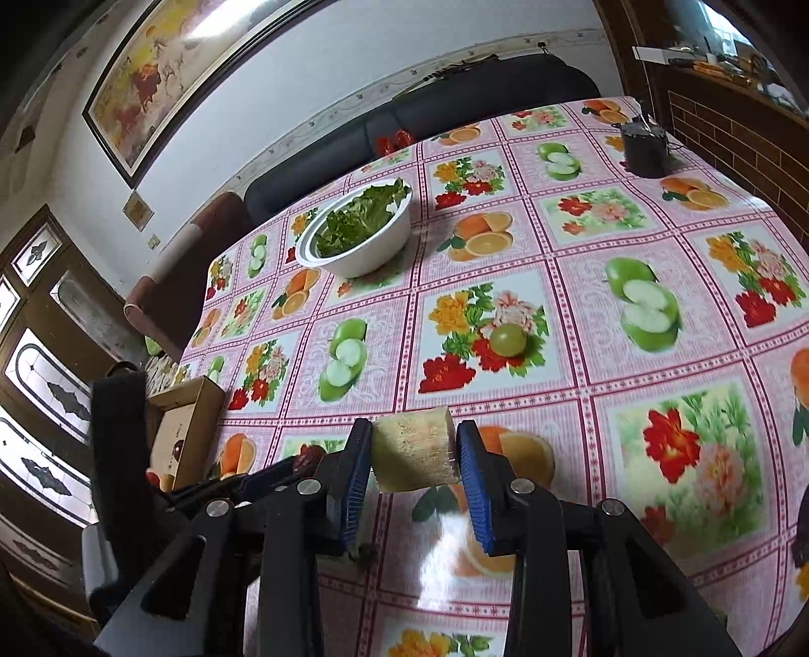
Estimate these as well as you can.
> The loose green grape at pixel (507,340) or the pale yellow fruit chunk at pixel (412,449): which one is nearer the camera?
the pale yellow fruit chunk
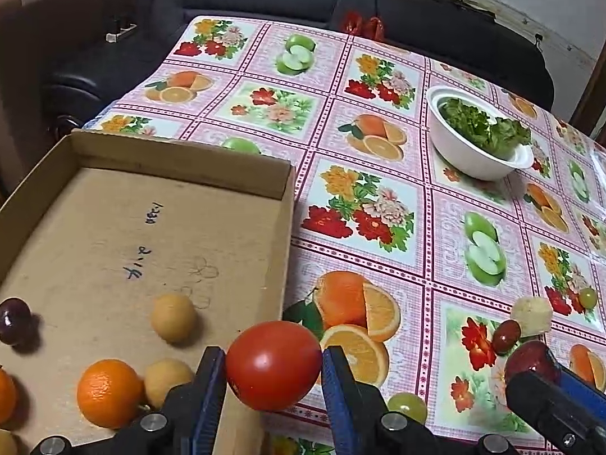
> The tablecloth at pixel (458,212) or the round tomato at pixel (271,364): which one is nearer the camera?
the round tomato
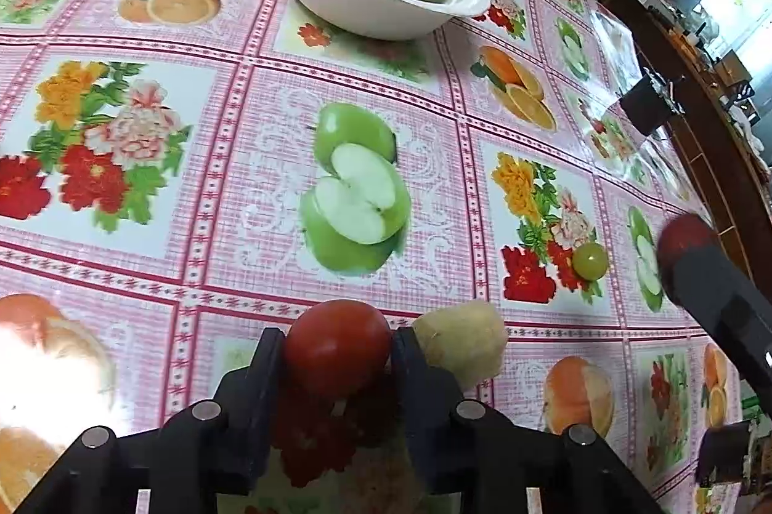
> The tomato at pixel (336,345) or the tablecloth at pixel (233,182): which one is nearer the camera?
the tomato
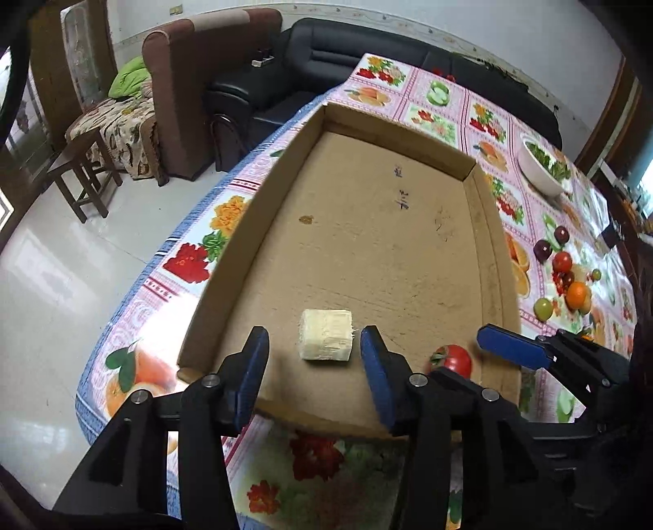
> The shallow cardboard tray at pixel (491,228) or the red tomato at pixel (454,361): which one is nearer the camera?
the red tomato
